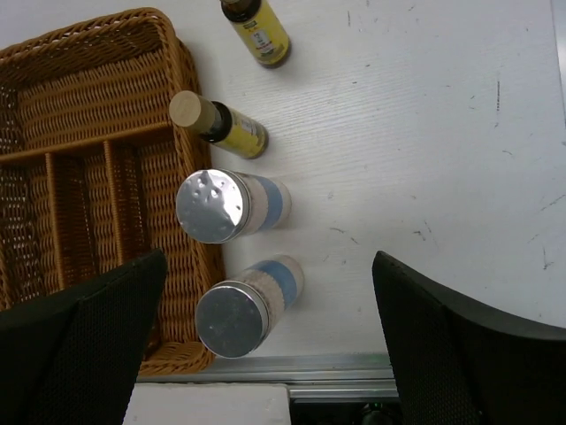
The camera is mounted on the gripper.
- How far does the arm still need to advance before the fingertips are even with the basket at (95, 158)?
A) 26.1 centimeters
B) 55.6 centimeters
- A
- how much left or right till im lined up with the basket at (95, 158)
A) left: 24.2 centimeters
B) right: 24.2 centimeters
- A
